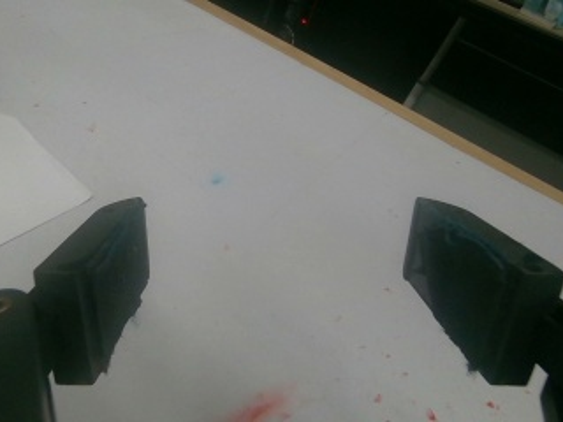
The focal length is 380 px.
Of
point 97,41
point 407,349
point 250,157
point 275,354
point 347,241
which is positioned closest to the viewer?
point 275,354

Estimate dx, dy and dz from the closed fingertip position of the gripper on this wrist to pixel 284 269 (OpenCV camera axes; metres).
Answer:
(0.002, 0.027, 0.109)

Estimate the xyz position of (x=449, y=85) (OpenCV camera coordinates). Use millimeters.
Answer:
(652, -492, 1550)

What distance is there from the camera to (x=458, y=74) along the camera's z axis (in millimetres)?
1517

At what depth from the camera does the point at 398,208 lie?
0.310 metres

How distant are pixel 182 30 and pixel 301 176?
26.0 centimetres

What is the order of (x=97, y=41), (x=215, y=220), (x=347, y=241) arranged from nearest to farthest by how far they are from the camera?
1. (x=215, y=220)
2. (x=347, y=241)
3. (x=97, y=41)

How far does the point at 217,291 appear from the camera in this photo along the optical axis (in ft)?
0.640

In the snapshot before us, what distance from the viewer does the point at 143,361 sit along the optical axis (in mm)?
157

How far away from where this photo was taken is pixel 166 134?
27.7cm

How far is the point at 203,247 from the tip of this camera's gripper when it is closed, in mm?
110

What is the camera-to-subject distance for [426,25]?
1.525 meters

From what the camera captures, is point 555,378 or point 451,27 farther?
point 451,27

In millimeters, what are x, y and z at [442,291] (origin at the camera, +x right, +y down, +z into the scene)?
(36, 18, 90)

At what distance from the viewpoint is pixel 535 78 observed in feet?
4.620

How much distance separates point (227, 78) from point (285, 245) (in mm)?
218

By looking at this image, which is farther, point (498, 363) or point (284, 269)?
point (284, 269)

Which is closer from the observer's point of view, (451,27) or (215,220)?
(215,220)

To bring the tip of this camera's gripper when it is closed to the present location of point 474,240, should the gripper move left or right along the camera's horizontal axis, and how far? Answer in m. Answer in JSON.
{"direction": "right", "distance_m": 0.040}

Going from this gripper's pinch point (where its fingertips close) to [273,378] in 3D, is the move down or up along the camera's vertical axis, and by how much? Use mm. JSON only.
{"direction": "down", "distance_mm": 69}

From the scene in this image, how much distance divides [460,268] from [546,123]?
1.692 meters

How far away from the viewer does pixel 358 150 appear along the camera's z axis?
358 millimetres

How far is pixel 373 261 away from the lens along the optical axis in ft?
0.835

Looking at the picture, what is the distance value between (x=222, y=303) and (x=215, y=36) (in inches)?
14.51

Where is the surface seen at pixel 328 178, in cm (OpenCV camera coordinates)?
(3.6, -2.6, 30.6)

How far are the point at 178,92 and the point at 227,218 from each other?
154 millimetres

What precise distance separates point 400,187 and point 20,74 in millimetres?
316
